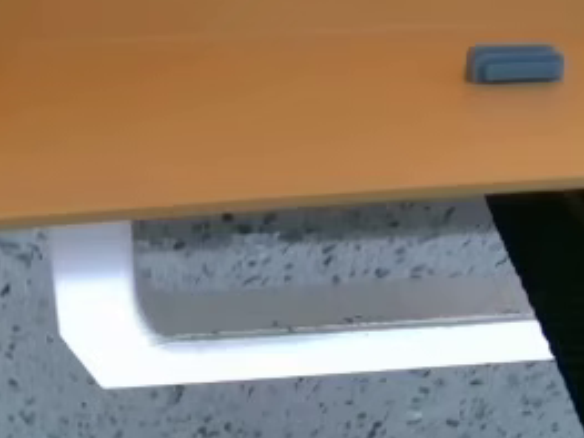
**What distance separates the drawer at column 351, row 47 from the camera?
(A) 2.4 cm
(B) 7.5 cm
(C) 4.3 cm
(D) 13.3 cm**
(D)

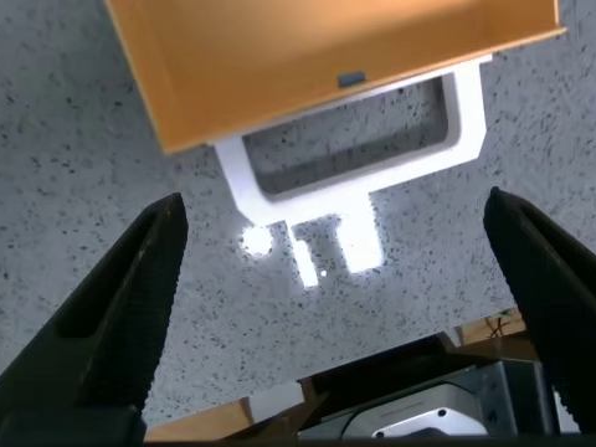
**What distance separates the handle at column 348, row 149 from the camera?
(A) 13.4 cm
(B) 25.0 cm
(C) 87.4 cm
(D) 46.8 cm**
(B)

